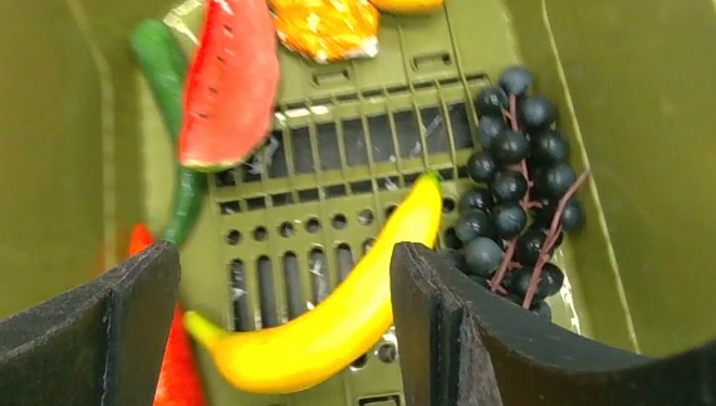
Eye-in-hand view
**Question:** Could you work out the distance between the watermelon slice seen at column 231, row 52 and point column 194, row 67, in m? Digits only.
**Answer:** 0.030

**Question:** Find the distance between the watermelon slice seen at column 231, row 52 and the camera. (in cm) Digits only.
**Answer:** 29.5

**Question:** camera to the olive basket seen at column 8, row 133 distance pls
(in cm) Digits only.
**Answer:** 21.0

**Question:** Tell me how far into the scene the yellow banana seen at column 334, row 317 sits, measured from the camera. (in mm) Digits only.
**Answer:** 273

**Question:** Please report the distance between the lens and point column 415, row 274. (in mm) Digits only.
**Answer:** 121

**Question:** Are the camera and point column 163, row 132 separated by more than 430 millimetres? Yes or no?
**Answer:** no

